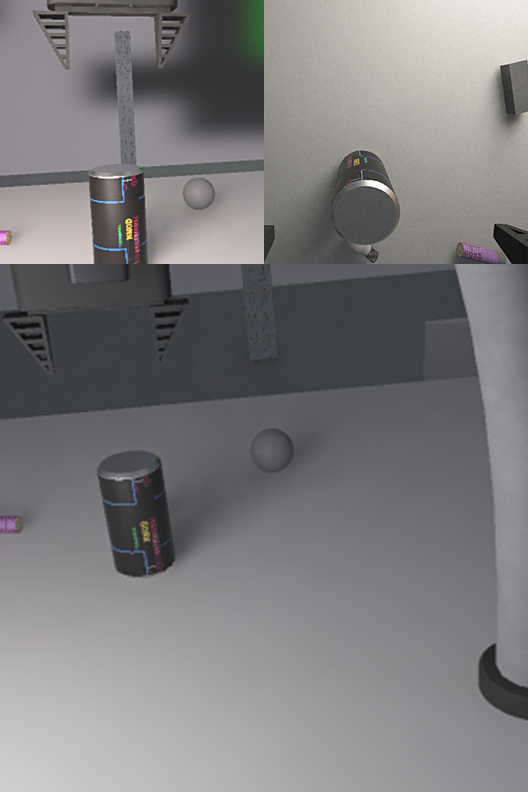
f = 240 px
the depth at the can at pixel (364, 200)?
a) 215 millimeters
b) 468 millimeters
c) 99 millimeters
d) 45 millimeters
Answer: a
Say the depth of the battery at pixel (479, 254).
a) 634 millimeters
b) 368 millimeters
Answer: b
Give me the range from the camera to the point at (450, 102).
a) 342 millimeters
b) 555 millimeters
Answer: a
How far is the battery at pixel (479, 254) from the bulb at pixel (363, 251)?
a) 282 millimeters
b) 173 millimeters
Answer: b
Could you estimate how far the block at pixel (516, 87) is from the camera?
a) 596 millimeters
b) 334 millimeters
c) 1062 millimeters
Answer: b
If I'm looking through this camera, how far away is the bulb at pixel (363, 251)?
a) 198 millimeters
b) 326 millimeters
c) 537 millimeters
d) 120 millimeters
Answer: b
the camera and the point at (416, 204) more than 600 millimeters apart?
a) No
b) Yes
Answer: a
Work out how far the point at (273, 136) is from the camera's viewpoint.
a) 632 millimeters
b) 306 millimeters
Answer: b
